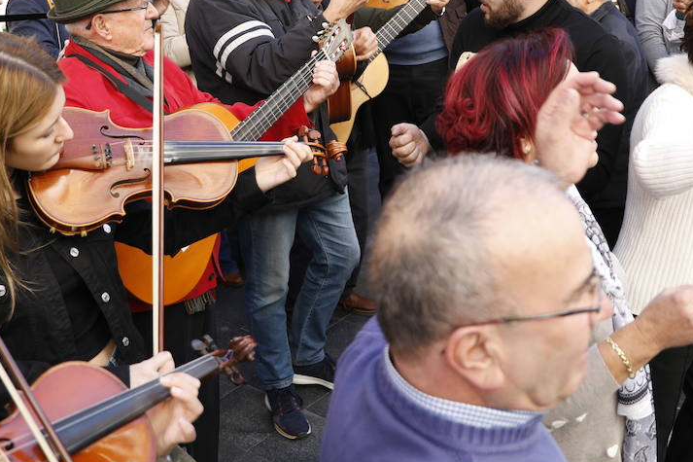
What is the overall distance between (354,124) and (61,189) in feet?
7.80

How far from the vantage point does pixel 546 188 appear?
1190 mm

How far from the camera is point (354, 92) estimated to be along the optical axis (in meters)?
4.23

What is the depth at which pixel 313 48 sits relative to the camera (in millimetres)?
3151

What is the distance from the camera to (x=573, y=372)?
1.22m

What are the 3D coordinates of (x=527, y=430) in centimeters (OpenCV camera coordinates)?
(24, 26, 121)

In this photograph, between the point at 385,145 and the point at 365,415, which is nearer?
the point at 365,415

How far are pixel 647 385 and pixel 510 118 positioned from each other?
692 mm

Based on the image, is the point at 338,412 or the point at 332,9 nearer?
the point at 338,412

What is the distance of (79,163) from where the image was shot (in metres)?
2.18

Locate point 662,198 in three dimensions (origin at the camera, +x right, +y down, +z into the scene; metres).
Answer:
(0.90, -0.09, 2.55)

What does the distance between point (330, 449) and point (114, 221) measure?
109cm

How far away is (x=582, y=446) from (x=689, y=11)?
1.46 meters

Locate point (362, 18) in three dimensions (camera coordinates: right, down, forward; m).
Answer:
(0.08, -1.06, 4.37)

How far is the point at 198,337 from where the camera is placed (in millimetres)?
2818

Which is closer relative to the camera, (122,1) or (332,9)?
(122,1)

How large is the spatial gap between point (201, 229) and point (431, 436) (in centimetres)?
151

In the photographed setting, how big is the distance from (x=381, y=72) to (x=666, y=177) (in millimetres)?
2166

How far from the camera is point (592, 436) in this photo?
2.08 meters

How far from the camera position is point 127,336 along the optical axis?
88.9 inches

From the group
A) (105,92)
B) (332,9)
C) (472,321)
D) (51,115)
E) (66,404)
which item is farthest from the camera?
(332,9)

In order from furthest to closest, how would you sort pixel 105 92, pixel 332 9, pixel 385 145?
pixel 385 145
pixel 332 9
pixel 105 92

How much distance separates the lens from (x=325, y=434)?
56.9 inches
